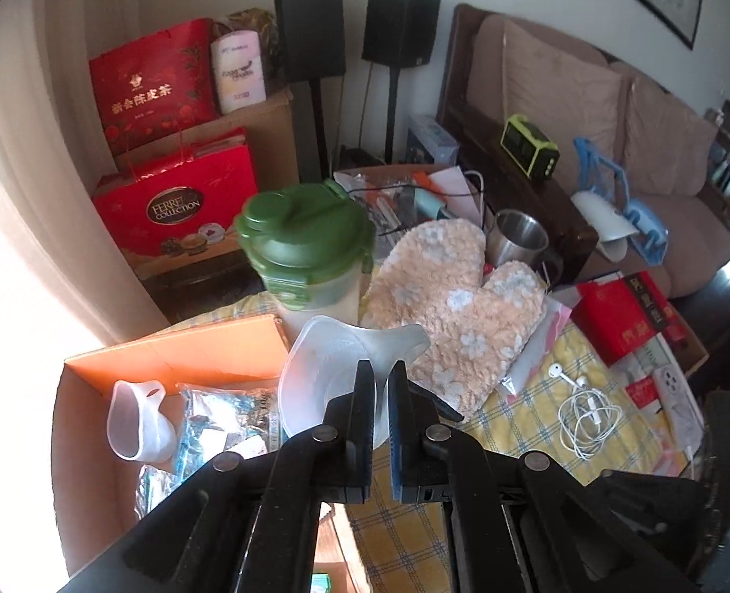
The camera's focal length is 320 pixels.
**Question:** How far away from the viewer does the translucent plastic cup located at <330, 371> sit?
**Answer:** About 0.153 m.

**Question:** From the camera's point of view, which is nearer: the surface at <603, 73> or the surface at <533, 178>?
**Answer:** The surface at <533, 178>.

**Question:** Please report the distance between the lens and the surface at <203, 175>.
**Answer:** About 0.470 m.

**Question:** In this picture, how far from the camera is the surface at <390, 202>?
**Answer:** About 0.697 m.

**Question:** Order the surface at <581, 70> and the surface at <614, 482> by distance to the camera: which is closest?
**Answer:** The surface at <614, 482>.

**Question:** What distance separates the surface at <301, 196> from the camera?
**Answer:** About 0.170 m.

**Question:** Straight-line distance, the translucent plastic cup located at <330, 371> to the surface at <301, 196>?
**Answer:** About 0.096 m.

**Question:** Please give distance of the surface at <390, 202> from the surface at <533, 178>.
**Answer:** About 0.320 m.

